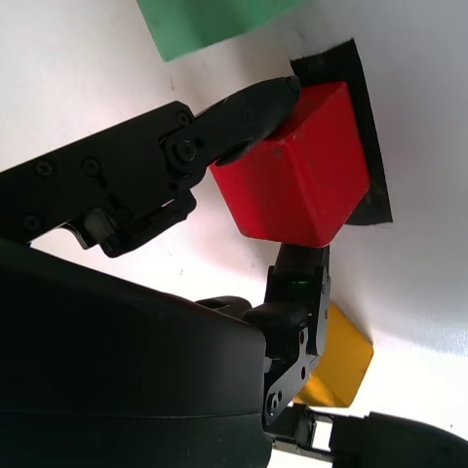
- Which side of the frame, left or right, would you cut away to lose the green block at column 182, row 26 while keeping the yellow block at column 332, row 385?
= left
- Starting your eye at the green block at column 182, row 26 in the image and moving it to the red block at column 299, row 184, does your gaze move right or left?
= right
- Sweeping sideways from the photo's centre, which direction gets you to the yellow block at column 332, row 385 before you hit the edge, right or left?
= right
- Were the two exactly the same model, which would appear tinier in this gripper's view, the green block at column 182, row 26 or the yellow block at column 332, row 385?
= the yellow block
